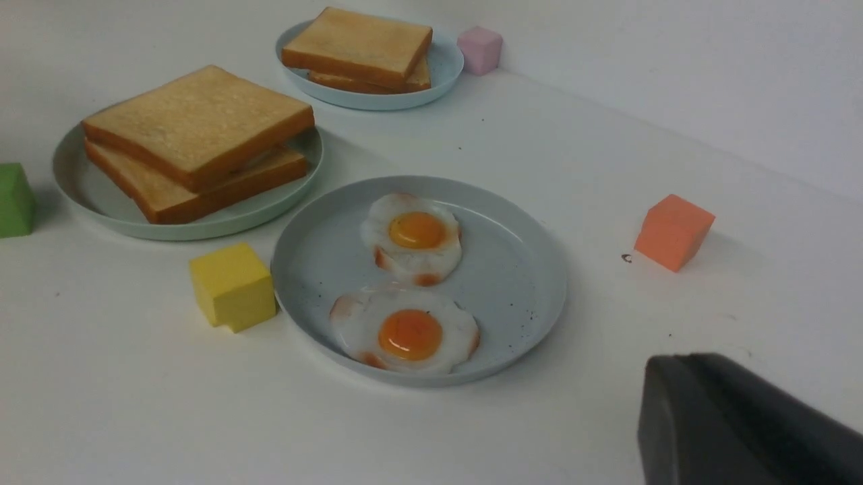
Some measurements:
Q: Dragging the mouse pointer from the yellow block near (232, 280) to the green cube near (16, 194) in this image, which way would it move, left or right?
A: left
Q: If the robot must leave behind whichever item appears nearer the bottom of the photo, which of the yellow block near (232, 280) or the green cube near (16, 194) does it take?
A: the green cube
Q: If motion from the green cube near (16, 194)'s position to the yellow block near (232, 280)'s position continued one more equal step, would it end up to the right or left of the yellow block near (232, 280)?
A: right
